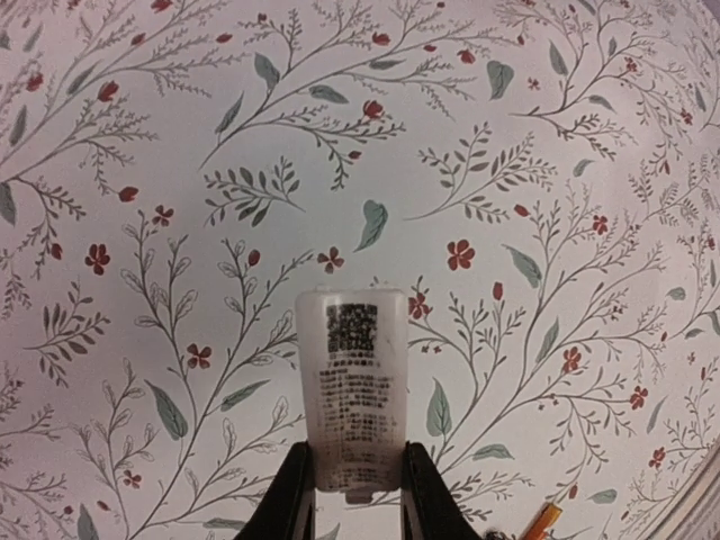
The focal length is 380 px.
1. the depth at the point at (x=612, y=339)? No need to be exact.
21 cm
2. camera to the point at (x=306, y=162) distance pls
No need to be exact.
20 cm
3. I'd like to know the distance between the point at (x=479, y=244) and the point at (x=637, y=71). No need to be exact.
23 cm
4. Say the depth of the point at (x=250, y=37). No need to be exact.
20 cm
5. Can you tell me which is farther away, the point at (x=637, y=71) or the point at (x=479, y=244)?
the point at (x=637, y=71)
